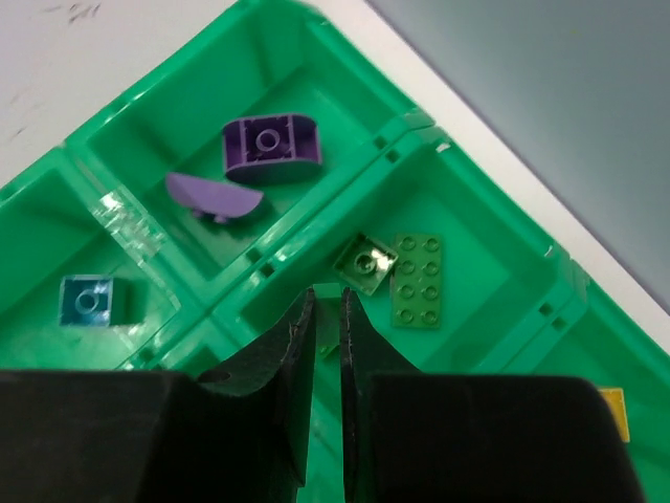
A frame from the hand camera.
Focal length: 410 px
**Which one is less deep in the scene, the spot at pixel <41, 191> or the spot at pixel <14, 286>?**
The spot at pixel <41, 191>.

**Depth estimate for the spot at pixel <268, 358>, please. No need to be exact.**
8 cm.

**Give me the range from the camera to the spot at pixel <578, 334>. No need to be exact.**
27 cm.

